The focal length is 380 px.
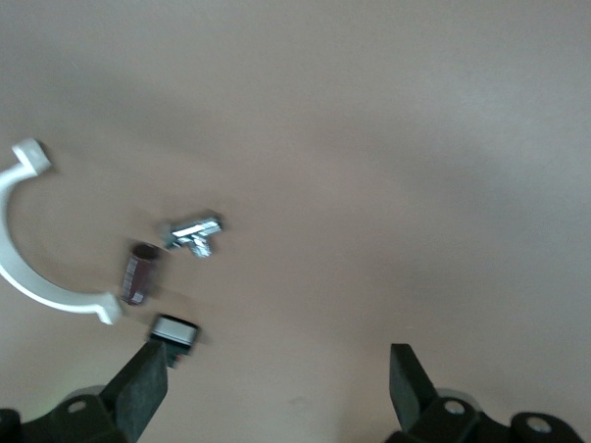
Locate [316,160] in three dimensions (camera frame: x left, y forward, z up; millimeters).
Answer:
(-19, 358, 58)

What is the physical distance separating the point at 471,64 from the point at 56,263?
0.456 metres

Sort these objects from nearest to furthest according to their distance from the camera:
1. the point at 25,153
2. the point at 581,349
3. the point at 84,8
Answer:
the point at 84,8 < the point at 25,153 < the point at 581,349

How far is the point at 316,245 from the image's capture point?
394mm

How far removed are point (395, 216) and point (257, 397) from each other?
29.4 cm

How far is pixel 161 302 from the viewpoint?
0.428m

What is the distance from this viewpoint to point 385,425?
50.2 cm

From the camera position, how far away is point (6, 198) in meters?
0.380

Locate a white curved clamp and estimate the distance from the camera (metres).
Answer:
(15,261), 0.402 metres

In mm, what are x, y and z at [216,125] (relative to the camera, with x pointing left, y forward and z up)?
(72, 347, 87)

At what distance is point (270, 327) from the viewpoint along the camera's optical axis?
0.439 meters

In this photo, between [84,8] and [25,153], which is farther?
[25,153]

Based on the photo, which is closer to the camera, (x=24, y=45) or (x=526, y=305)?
(x=24, y=45)

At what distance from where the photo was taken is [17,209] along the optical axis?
387 millimetres

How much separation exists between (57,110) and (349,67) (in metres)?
0.265

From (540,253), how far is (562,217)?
4.3 cm

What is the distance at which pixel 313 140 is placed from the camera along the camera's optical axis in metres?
0.350

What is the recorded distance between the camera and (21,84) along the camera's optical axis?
33.7cm
